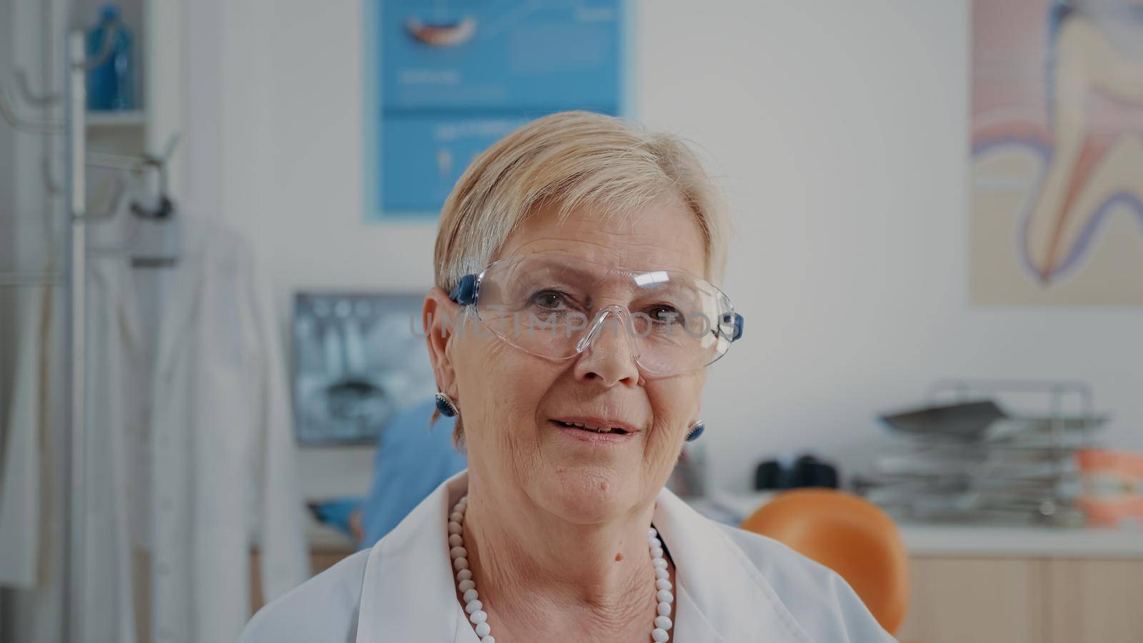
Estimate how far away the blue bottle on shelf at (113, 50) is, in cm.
249.0
